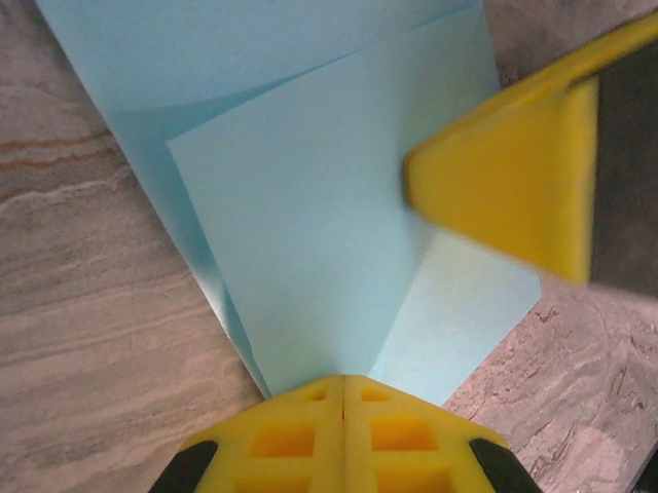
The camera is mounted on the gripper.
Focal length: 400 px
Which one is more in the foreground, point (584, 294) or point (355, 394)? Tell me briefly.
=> Point (355, 394) sits closer.
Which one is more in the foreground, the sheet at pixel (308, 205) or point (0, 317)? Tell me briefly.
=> Point (0, 317) sits closer.
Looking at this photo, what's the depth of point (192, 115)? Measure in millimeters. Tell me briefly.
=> Point (192, 115) sits about 67 millimetres away.
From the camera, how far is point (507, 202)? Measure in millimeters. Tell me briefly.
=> The camera is 76 millimetres from point (507, 202).
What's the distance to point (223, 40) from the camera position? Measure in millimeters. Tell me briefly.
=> 68 millimetres.
